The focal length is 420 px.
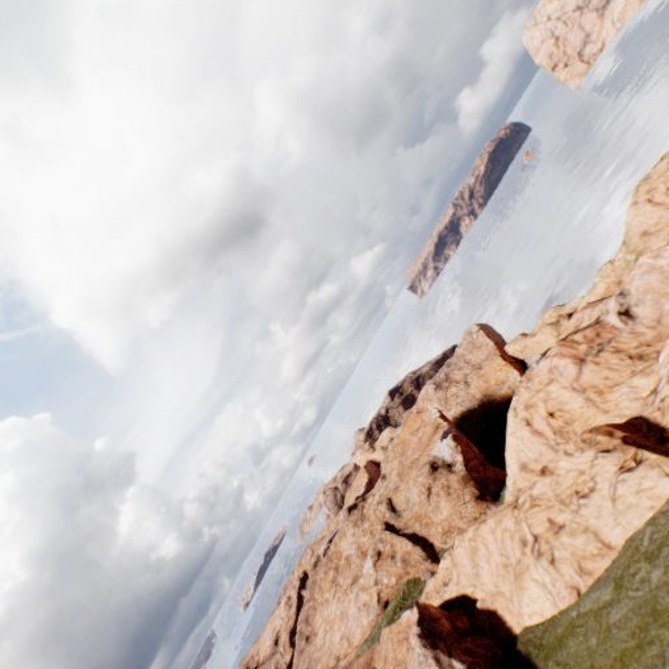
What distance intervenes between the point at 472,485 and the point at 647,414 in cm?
2013

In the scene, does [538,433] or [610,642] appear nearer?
[610,642]

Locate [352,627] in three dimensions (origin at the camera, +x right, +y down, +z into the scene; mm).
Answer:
(1722, 28233, 38912)

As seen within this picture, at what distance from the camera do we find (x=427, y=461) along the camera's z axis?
4391cm

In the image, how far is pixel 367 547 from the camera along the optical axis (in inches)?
1818

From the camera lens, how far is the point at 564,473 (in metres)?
20.2

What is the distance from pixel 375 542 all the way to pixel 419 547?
291 inches

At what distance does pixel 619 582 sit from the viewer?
1533cm

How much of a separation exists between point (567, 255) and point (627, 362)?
60.5 m

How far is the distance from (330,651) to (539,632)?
29.7 metres

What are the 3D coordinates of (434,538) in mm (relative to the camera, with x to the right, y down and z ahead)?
(9223, 19128, 38957)

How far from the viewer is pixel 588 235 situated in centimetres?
7460

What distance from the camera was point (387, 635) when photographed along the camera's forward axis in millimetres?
27411

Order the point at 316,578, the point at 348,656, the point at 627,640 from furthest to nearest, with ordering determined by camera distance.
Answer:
the point at 316,578 > the point at 348,656 > the point at 627,640

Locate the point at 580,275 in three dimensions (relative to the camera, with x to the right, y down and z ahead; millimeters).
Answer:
(37251, -8686, 68301)

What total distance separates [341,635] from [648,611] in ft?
117

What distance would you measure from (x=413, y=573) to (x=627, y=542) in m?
24.1

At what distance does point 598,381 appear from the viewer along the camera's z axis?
25298mm

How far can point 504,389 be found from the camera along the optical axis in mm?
61167

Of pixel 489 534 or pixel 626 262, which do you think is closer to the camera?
pixel 489 534

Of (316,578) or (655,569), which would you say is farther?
(316,578)

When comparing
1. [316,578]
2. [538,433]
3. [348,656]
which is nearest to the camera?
[538,433]

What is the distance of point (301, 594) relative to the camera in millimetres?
72209
